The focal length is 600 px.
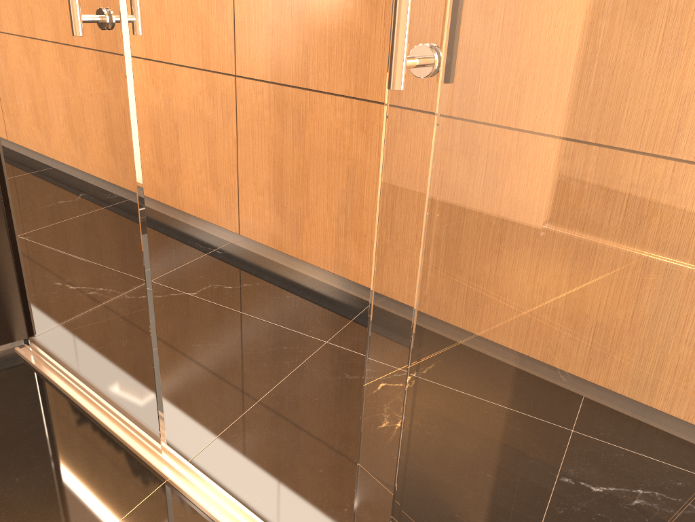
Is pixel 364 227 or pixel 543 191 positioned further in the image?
pixel 364 227

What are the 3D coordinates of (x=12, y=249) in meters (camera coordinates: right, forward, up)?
(-1.20, 2.16, 0.04)

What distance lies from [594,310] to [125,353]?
143 cm

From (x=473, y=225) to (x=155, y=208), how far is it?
3.29 metres

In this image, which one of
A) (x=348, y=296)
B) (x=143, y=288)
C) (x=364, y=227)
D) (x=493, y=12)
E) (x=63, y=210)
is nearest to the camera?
(x=493, y=12)

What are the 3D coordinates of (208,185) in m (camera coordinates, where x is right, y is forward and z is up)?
(-0.77, 3.32, 0.41)

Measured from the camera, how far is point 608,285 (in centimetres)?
77

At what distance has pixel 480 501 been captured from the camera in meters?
1.02

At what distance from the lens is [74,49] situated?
1.50 metres

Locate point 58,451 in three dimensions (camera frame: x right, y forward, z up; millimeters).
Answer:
(-892, 1856, -587)

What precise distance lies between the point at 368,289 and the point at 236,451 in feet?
3.75

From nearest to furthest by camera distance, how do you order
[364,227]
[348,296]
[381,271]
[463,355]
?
[463,355] < [381,271] < [364,227] < [348,296]

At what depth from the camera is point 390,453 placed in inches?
46.1

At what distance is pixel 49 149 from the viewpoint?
1745 mm

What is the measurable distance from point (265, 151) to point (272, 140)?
78 millimetres

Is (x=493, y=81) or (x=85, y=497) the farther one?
(x=85, y=497)

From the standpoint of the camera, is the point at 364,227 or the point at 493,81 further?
the point at 364,227

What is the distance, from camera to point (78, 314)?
6.39 ft

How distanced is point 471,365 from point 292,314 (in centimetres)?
182

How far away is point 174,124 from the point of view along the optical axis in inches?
132

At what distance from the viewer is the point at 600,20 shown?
69 cm

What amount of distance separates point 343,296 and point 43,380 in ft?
4.34

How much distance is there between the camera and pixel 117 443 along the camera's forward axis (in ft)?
6.24
